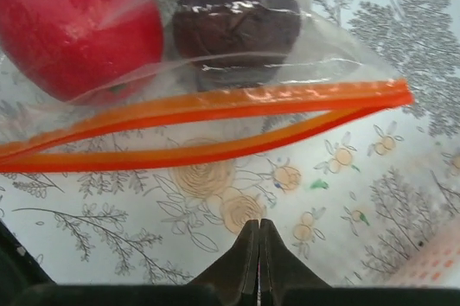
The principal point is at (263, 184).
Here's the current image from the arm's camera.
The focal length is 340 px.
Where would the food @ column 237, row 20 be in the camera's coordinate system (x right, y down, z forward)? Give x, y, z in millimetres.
-12, -79, 162

